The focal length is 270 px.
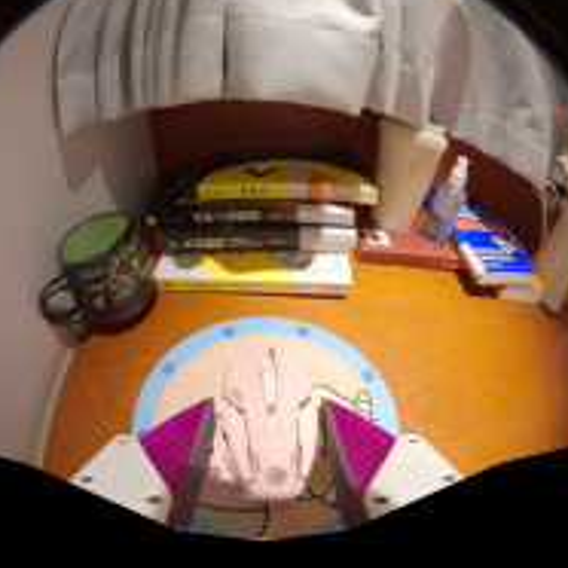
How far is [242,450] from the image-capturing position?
14.3cm

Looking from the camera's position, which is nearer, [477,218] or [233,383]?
[233,383]

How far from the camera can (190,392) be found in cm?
20.1

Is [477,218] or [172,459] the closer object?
[172,459]

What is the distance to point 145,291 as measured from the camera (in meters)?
0.235

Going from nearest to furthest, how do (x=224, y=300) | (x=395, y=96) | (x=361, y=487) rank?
(x=361, y=487) < (x=395, y=96) < (x=224, y=300)

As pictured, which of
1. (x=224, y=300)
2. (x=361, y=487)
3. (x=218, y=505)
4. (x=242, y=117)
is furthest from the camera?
(x=242, y=117)

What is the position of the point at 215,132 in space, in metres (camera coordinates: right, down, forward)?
(-0.100, -0.235, 0.355)

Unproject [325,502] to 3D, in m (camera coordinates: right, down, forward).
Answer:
(0.034, 0.157, 0.143)

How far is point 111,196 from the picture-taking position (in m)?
0.278

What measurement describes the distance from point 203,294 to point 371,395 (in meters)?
0.197

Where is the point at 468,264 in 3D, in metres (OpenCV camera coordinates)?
(0.254, -0.031, 0.299)

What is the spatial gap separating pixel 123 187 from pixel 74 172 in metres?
0.106

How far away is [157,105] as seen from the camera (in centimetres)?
17.2

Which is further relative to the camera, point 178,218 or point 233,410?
point 178,218

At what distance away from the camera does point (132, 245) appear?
0.208m

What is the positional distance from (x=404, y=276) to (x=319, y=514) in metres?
0.283

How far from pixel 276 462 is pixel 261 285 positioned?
0.174m

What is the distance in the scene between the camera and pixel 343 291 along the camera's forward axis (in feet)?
0.907

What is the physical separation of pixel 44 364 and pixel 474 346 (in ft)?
1.514

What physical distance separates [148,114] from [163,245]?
244mm

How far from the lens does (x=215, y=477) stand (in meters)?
0.153

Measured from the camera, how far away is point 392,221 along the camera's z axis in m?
0.336
